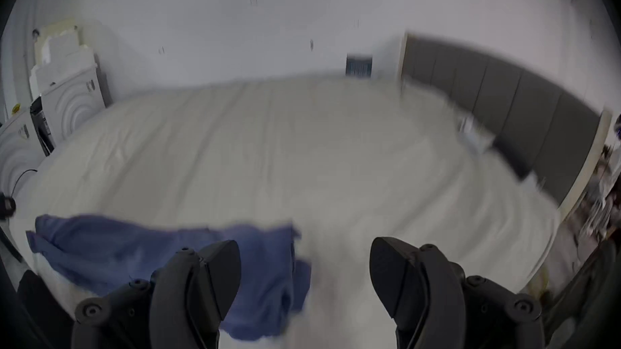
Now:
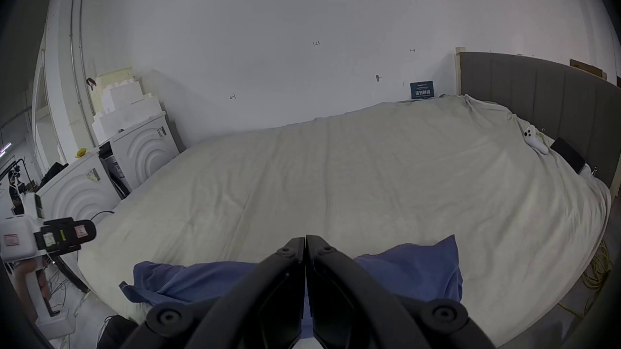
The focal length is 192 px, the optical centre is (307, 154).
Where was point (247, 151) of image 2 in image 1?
[158, 109]
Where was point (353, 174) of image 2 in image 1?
[241, 140]
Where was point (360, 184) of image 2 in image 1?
[242, 150]
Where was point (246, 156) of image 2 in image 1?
[155, 113]
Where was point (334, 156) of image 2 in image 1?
[232, 119]
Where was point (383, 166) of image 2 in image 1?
[275, 135]
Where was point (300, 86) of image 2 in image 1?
[230, 47]
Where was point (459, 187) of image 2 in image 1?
[352, 169]
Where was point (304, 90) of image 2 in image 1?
[233, 51]
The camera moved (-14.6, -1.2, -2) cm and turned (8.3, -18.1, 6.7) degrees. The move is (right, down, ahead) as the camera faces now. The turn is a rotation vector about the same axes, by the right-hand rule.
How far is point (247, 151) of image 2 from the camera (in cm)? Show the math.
Same point in image 1: (158, 109)
Lens distortion: too large to triangulate
Depth ~ 89.1 cm
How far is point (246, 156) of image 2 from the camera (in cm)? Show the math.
Same point in image 1: (155, 113)
Lens distortion: too large to triangulate
Depth ~ 83.9 cm
